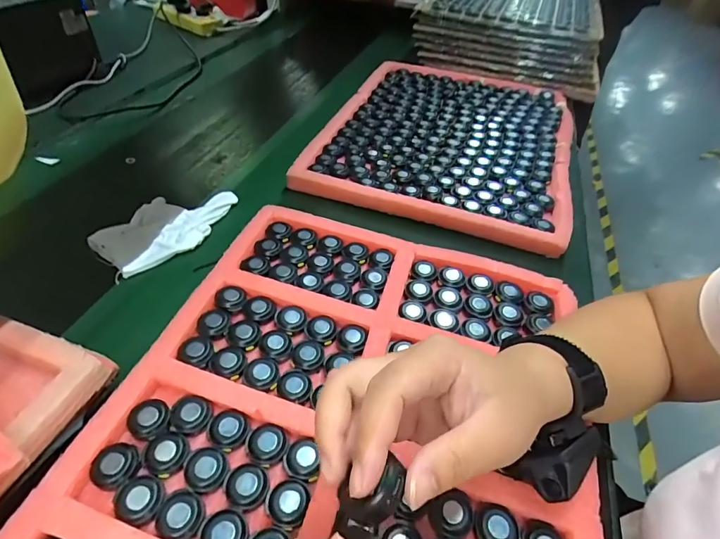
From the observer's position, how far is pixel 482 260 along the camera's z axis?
1.445 feet

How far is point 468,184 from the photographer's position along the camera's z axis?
0.58 metres

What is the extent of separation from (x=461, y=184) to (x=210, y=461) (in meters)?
0.47

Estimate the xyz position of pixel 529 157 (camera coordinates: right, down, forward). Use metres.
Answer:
(0.269, -0.177, 0.640)

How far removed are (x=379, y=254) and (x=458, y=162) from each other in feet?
0.86

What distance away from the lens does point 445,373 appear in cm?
19.0

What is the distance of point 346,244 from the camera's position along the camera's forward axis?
461mm

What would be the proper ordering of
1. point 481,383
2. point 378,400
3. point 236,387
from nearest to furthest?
point 378,400 → point 481,383 → point 236,387

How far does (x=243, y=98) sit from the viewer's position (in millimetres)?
1206

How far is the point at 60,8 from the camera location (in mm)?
753

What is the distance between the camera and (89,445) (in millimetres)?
285

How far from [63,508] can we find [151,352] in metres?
0.12

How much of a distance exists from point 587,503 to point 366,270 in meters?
0.27

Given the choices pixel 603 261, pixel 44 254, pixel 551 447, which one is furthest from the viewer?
pixel 603 261

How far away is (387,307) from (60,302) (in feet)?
2.37

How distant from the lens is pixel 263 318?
37.5cm

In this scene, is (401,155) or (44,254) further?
(44,254)

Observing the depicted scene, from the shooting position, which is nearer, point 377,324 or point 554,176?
point 377,324

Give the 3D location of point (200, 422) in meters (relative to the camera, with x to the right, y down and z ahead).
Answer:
(-0.122, 0.117, 0.307)

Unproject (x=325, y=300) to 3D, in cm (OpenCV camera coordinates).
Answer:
(-3.3, 3.0, 39.2)

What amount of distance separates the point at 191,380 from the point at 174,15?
44.49 inches

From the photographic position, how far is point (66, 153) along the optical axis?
65.6 centimetres
